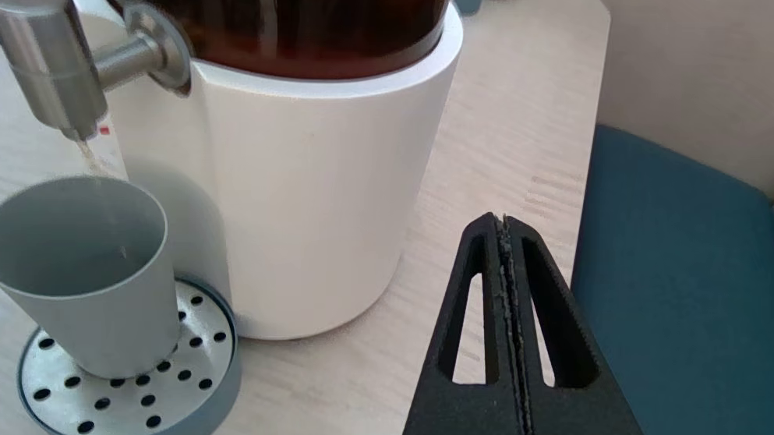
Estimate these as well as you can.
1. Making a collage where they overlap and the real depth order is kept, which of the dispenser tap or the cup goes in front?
The dispenser tap
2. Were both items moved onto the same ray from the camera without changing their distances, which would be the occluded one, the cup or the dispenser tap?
The cup
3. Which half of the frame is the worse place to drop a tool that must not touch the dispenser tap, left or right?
Left
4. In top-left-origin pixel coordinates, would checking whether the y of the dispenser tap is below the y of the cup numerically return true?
Yes
